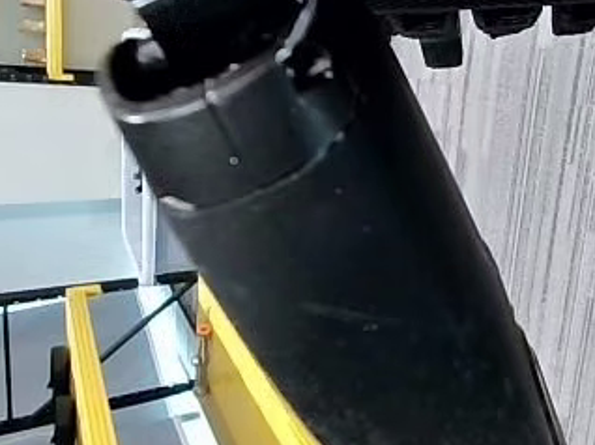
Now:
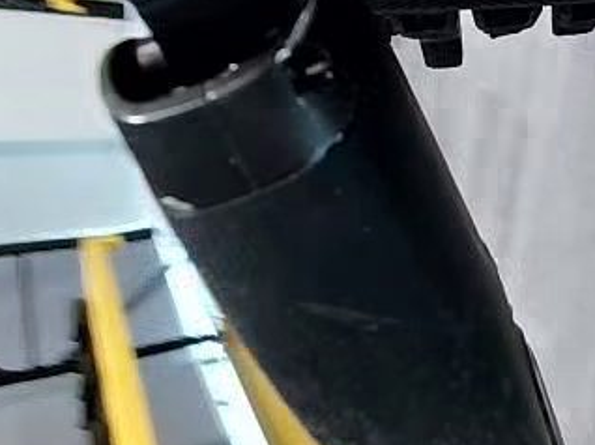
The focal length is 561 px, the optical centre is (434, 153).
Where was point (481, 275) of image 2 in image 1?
on the gripper
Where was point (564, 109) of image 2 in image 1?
[493, 146]
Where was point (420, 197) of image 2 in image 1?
on the gripper
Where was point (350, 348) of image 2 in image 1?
on the gripper
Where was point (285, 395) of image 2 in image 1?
on the gripper
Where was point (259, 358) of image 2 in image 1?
on the gripper
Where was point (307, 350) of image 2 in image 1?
on the gripper
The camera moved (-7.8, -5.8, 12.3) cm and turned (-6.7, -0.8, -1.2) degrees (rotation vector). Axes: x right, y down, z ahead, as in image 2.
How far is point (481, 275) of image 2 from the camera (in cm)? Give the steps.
Same point in image 1: it moves with the camera, so can't triangulate
Depth by eye ≈ 7.3 cm
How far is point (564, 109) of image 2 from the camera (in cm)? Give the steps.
Same point in image 1: (493, 146)
Lens distortion: small
Without the rotation = (493, 146) rotated by (6.7, 0.8, 1.2) degrees = (502, 81)
Disparity in x = 502 − 564 = -62 px
Pixels from centre = 502 − 434 = 68 px
Depth = (focal length × move right − pixels from centre × move ahead) / disparity = (561 × (-7.8) − 68 × 12.3) / (-62) = (-4375.8 − 836.4) / (-62) = -5212.2 / (-62) = 84.1 cm
